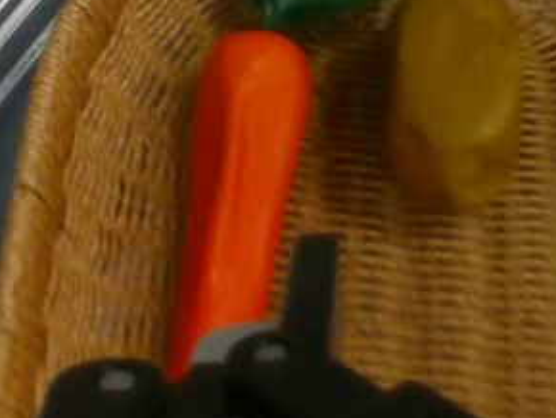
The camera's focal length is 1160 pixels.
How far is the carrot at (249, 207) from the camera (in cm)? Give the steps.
Physical size ≈ 3.4 cm
Endpoints: (190, 201), (286, 211)
Size in the image = √((286 - 190)² + (211 - 201)²) = 97 px
Depth = focal length × physical size / size in the image = 1160 × 3.4 / 97 = 40.7 cm
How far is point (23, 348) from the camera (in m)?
0.355
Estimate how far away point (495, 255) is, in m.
0.431
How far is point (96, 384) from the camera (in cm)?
12.2
